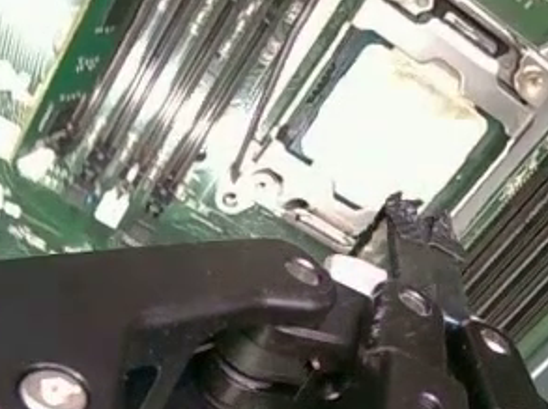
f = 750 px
Okay, the point at <526, 320> versus the point at <4, 346>: which one's closer to the camera?
the point at <4, 346>
Of the point at <118, 305> and the point at <543, 361>, which has the smaller depth?
the point at <118, 305>
What's the camera depth reading for the point at <374, 178>? [cm]
approximately 22.1 centimeters
How far is the point at <21, 75> from me, looking through this camera? [cm]
approximately 22.6 centimeters
Could you estimate how far the point at <537, 211> is from the camera? [cm]
approximately 22.7 centimeters
Roughly how far is the point at <526, 320> from the point at <537, 211> in the actual scene? [cm]
approximately 4.2 centimeters
